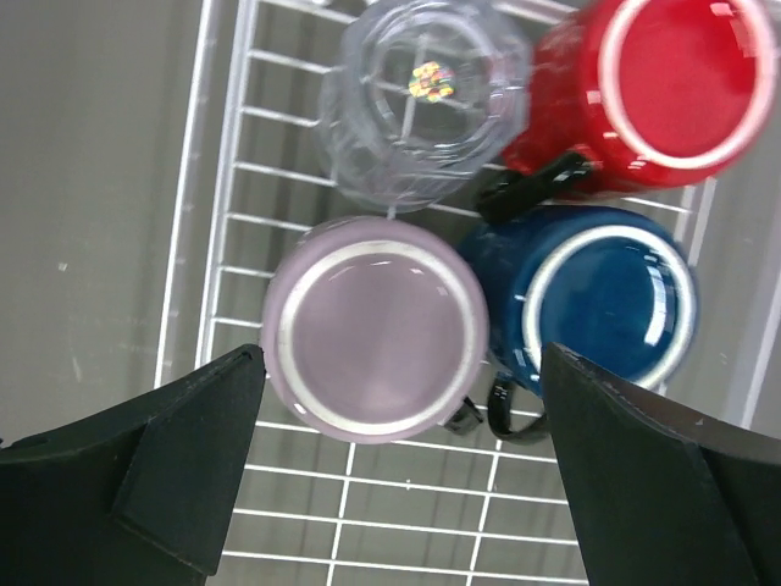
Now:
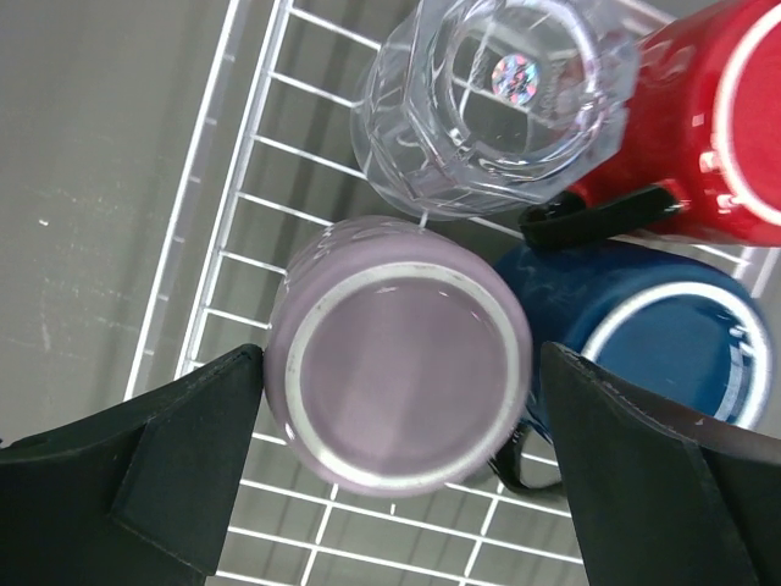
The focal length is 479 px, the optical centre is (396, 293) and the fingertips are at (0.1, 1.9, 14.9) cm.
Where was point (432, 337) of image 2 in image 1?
[395, 302]
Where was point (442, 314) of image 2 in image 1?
[400, 281]
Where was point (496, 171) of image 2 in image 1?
[429, 158]
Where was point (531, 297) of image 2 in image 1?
[485, 261]
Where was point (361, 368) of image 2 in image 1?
[341, 335]
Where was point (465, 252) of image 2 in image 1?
[416, 228]
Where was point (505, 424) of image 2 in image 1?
[470, 366]
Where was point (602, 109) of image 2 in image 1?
[507, 94]
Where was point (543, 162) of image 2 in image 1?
[466, 144]
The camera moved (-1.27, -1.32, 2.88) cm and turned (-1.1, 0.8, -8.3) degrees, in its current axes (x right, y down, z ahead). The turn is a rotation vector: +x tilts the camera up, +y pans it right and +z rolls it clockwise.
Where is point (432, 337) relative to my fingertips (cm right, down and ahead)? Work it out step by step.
Same point in image 1: (395, 302)
Lens distortion: small
With the camera's turn undone = (395, 302) rotated by (1.1, -0.8, 8.3) degrees = (388, 292)
Parallax in y = 292 − 337 = -45 px
Pixels from centre = 292 − 293 = -1 px
Depth = (focal length × move down − pixels from centre × move ahead) ÷ parallax = (479 × (-1.32) − (-1) × 2.88) ÷ (-45) = (-632.28 − (-2.88)) ÷ (-45) = -629.4 ÷ (-45) = 14.0 cm
Right of the camera = (x − centre x) × depth ÷ focal length = (432 − 396) × 14.0 ÷ 479 = 1.1 cm
Down from the camera = (y − centre y) × depth ÷ focal length = (337 − 293) × 14.0 ÷ 479 = 1.3 cm
From the fingertips = (right, down, depth) − fingertips = (1.1, 1.3, 14.0) − (0.1, 1.9, 14.9) = (1.0, -0.6, -0.9) cm
Would closing now pinch that exact spot? maybe
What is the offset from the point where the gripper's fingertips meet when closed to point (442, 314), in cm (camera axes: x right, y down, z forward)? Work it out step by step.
Same point in image 1: (400, 281)
Lens distortion: small
With the camera's turn undone = (400, 281) rotated by (1.1, -0.8, 8.3) degrees = (396, 272)
Parallax in x = 396 − 442 = -46 px
Pixels from centre = 396 − 396 = 0 px
Depth = (focal length × move right − pixels from centre × move ahead) ÷ parallax = (479 × (-1.27) − 0 × 2.88) ÷ (-46) = (-608.33 − 0) ÷ (-46) = -608.33 ÷ (-46) = 13.2 cm
Right of the camera = (x − centre x) × depth ÷ focal length = (442 − 396) × 13.2 ÷ 479 = 1.3 cm
Down from the camera = (y − centre y) × depth ÷ focal length = (314 − 293) × 13.2 ÷ 479 = 0.6 cm
From the fingertips = (right, down, depth) − fingertips = (1.3, 0.6, 13.2) − (0.1, 1.9, 14.9) = (1.2, -1.3, -1.7) cm
Would closing now pinch that exact spot? no
